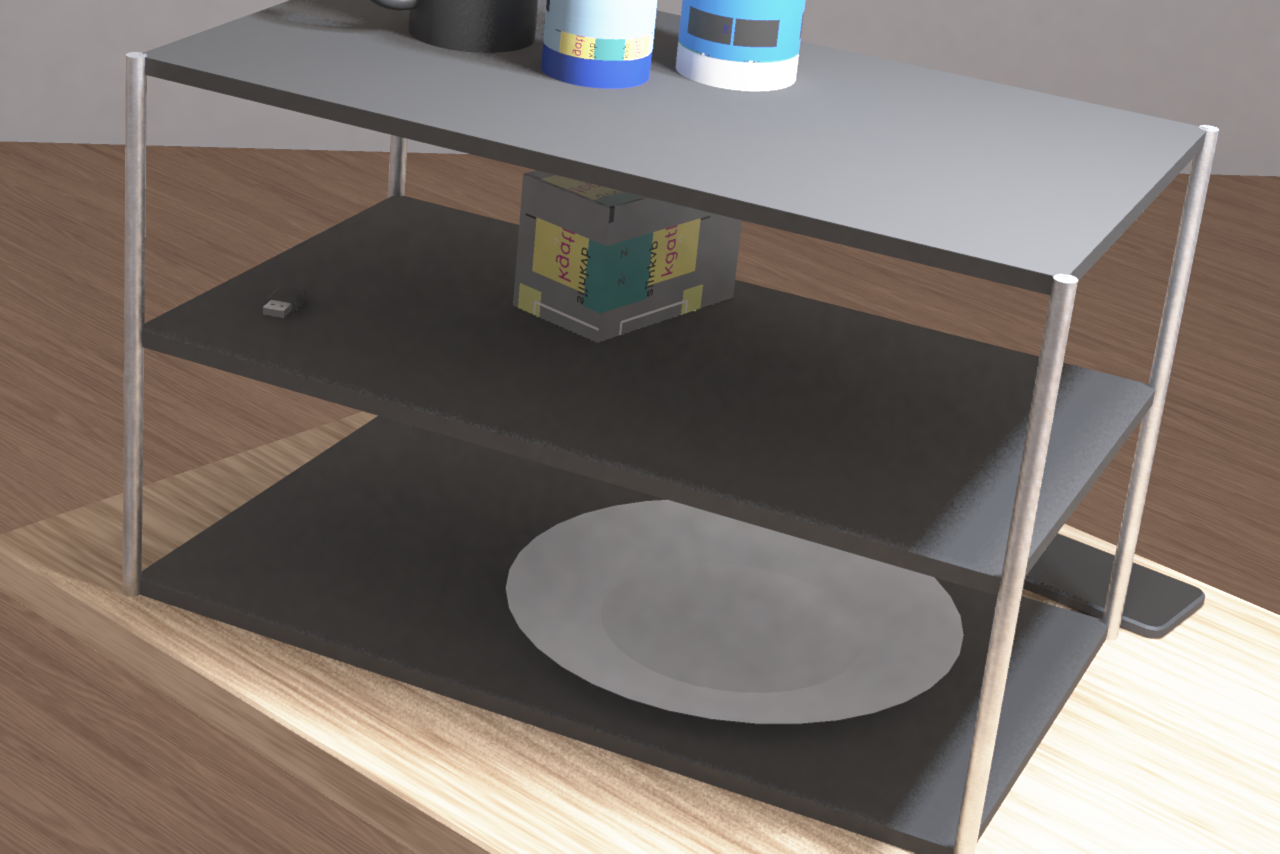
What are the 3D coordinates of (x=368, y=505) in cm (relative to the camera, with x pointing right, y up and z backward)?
(-16.3, -4.7, -147.7)

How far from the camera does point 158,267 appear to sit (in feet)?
14.143

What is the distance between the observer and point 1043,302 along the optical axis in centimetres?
456.4

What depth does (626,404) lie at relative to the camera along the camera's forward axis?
4.191ft

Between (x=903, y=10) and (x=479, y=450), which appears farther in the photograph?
(x=903, y=10)

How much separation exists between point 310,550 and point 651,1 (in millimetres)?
383

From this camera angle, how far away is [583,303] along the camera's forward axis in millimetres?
1347

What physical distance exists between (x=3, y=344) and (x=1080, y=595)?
110.66 inches

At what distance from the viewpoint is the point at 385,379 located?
127.8cm

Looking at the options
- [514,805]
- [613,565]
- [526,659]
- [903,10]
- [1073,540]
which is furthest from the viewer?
[903,10]

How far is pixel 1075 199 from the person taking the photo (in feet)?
3.854

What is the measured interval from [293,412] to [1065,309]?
9.305 feet

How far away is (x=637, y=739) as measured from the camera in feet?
4.148

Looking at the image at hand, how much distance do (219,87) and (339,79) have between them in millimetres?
60

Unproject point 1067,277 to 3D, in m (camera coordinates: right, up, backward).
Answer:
(0.187, 0.066, -1.075)

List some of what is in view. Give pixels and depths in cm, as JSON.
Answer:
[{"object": "box", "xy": [617, 257], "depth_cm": 133.5}]

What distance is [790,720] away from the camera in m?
1.260

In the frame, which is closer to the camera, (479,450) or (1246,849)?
(1246,849)
